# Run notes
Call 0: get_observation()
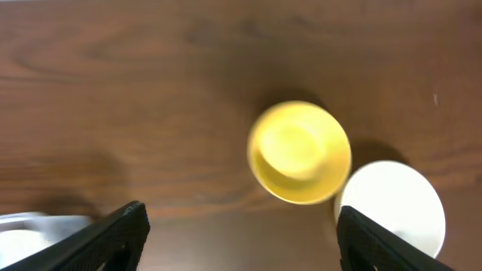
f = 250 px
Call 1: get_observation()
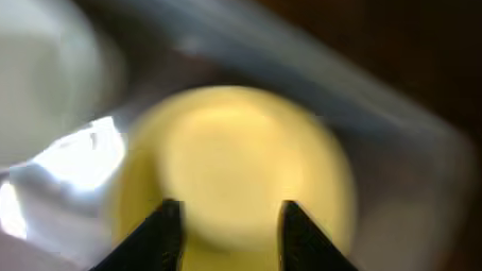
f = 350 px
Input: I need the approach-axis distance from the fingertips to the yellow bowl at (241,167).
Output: around 10.8 centimetres
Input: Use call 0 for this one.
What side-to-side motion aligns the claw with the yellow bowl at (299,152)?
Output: right by 8.0 centimetres
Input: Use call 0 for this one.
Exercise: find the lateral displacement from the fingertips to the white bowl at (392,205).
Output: right by 19.9 centimetres
